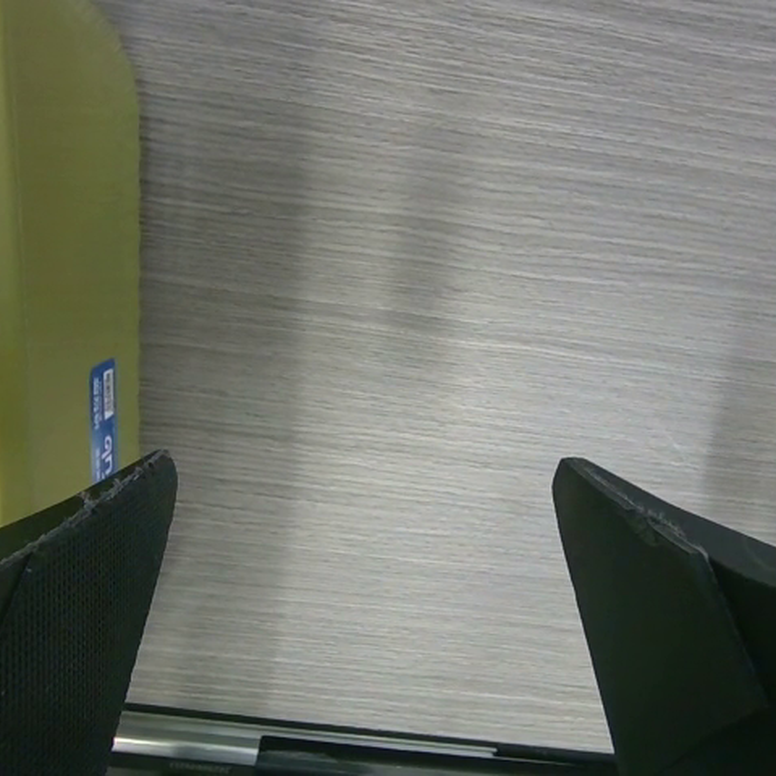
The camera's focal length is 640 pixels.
**Question:** sideways offset the blue label vs gripper
Reply in plain English.
**Answer:** Maybe 9.9 centimeters left.

**Question:** What's the along-axis gap between the gripper tips and the blue label? Reply in plain English.
**Answer:** Roughly 7.2 centimeters.

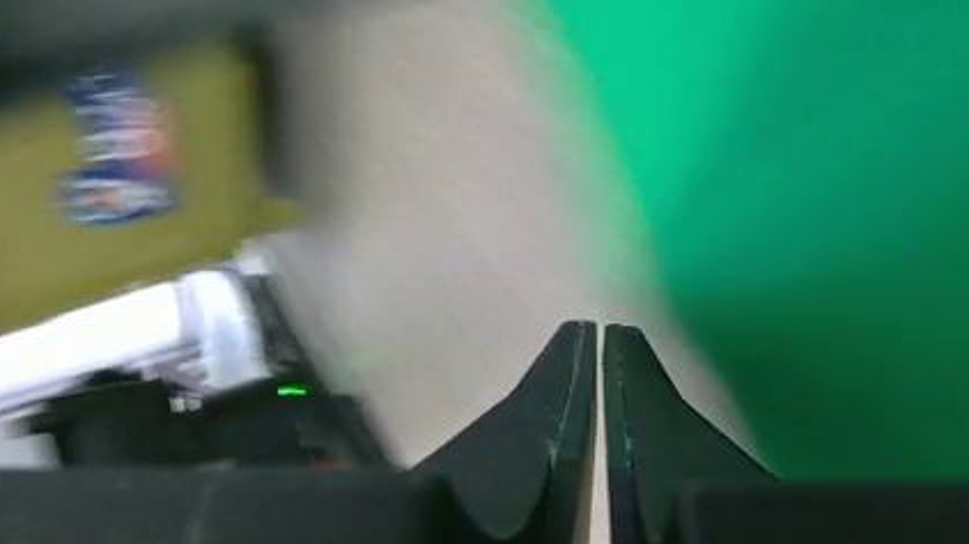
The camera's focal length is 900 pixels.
**Question:** sideways offset the blue label vs gripper
Reply in plain English.
**Answer:** Maybe 22.4 centimeters left.

**Question:** What's the along-axis gap between the gripper tips and the blue label? Reply in plain English.
**Answer:** Roughly 19.8 centimeters.

